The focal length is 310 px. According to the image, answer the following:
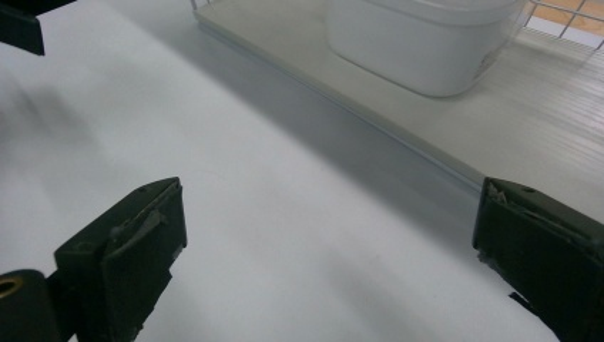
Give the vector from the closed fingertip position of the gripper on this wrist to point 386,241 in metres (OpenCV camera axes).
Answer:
(0.038, 0.032, 0.056)

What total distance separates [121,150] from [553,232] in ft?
0.805

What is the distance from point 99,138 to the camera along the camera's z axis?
0.234 metres

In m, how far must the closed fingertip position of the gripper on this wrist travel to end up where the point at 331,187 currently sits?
0.080

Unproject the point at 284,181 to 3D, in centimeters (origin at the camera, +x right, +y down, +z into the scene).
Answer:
(-1.1, 0.7, 19.7)

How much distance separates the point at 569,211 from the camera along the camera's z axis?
0.072m

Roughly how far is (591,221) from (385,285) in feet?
0.333

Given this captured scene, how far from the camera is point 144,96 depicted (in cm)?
25.9

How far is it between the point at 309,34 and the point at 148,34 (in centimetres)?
17.3

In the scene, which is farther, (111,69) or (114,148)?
(111,69)

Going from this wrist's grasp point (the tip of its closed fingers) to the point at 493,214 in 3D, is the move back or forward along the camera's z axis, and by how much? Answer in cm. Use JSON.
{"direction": "back", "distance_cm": 3.0}

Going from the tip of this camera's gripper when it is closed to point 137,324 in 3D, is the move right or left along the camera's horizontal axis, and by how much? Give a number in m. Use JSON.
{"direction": "left", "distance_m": 0.044}

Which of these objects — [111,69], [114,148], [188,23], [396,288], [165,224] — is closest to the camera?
[165,224]

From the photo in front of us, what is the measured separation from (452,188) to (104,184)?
22.4 centimetres

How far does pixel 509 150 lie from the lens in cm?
17.6

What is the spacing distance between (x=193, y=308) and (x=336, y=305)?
7.3 cm

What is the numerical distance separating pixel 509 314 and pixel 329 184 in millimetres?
110

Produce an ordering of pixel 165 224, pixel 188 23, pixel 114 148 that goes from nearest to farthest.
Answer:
pixel 165 224 < pixel 114 148 < pixel 188 23

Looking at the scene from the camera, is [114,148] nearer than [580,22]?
Yes

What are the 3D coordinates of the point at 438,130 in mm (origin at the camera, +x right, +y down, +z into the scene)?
(84, -25, 190)

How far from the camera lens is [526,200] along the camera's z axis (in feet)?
0.249

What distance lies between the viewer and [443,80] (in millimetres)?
188

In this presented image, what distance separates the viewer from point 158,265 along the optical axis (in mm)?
75

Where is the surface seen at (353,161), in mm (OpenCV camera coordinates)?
(34, -6, 202)

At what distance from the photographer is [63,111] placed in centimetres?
25.5

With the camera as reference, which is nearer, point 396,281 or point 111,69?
point 396,281

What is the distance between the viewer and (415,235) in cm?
16.9
